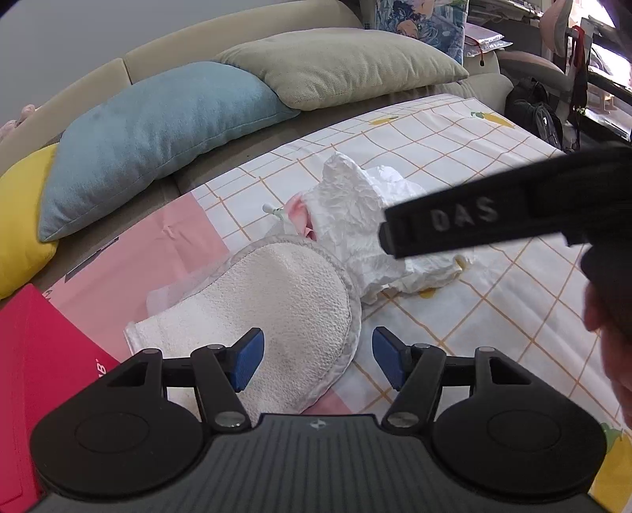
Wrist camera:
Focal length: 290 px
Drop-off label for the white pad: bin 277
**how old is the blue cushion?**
Can't tell from the photo.

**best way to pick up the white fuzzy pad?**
Pinch it gently by its edge and lift slowly, since it looks soft and floppy.

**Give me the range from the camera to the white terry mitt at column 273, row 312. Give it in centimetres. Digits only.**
18.3

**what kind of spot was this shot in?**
It's an indoor room with a sofa, and the items lie on a white fabric with a grid pattern.

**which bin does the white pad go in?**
The white pad goes in bin 277.

